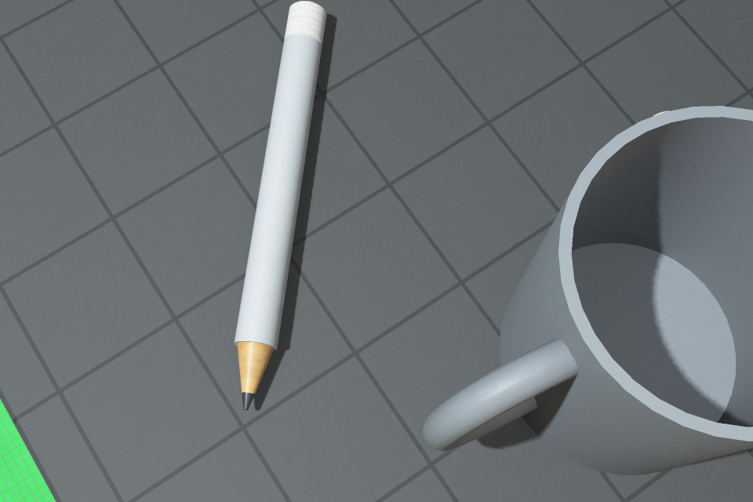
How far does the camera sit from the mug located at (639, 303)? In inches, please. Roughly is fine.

11 in

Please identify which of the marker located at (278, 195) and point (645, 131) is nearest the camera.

point (645, 131)

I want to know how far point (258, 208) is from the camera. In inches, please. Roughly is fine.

12 in

